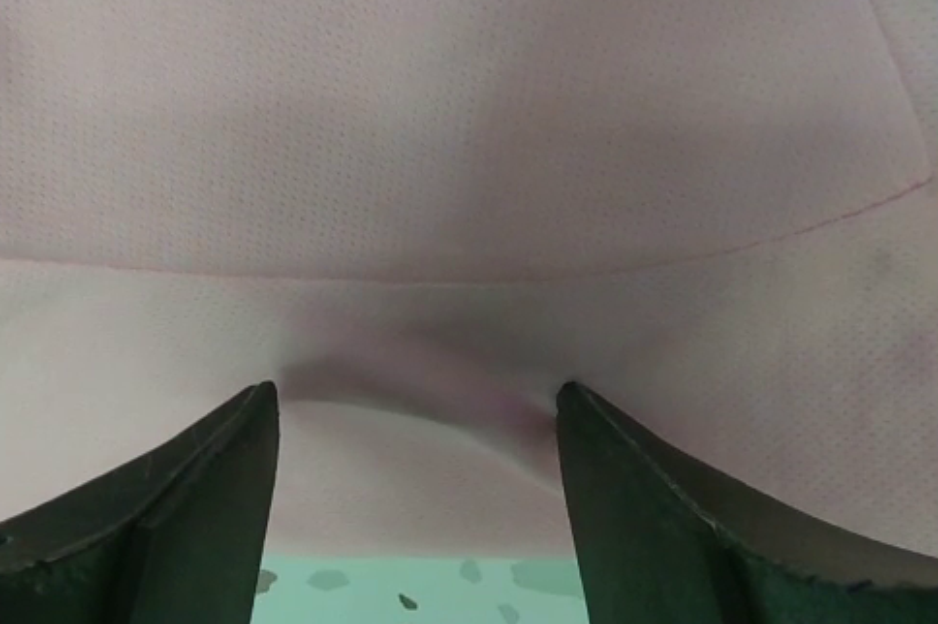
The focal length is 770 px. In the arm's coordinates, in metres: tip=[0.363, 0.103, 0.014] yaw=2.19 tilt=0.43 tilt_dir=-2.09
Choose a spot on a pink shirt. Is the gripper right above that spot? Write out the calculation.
Pink shirt: at (409, 90)
Spot straight below the gripper: (424, 383)
Error right in the picture ≈ -0.001 m
Error up in the picture ≈ 0.059 m
Picture right, in the arm's axes = (cos(yaw), sin(yaw)) = (cos(2.19), sin(2.19)) = (-0.580, 0.814)
Picture up, in the arm's axes = (-sin(yaw), cos(yaw)) = (-0.814, -0.580)
Move = error right × picture right + error up × picture up = -0.001 × (-0.580, 0.814) + 0.059 × (-0.814, -0.580) = (-0.047, -0.035) m
Target = tip + move = (0.363, 0.103) + (-0.047, -0.035) = (0.316, 0.068) m
Distance to move = √((-0.047)² + (-0.035)²) = 0.059 m
Lined up (within 0.02 m)? 0.059 ≥ 0.02, so no
